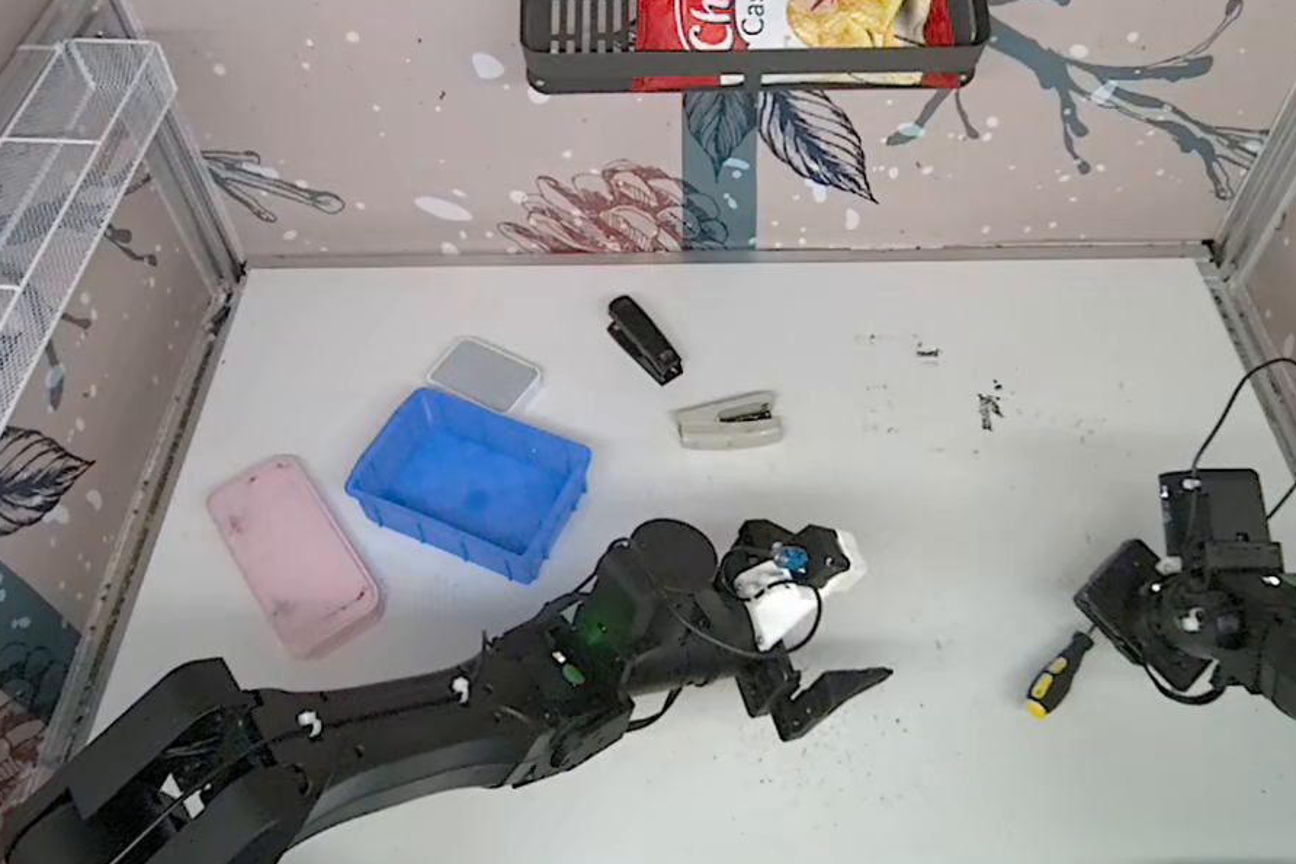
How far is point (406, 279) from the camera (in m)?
1.224
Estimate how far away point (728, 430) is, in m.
1.054
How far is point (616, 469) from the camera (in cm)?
105.4
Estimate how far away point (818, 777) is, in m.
0.856
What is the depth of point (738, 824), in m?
0.835
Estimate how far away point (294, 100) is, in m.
1.114
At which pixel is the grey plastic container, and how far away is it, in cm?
(483, 371), 111.2 cm
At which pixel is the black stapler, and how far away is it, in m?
(629, 323), 1.125 m
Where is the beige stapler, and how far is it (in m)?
(734, 420), 1.057 m
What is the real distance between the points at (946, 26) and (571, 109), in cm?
41.4
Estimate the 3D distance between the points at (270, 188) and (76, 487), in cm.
39.0
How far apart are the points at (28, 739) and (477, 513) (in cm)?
42.0
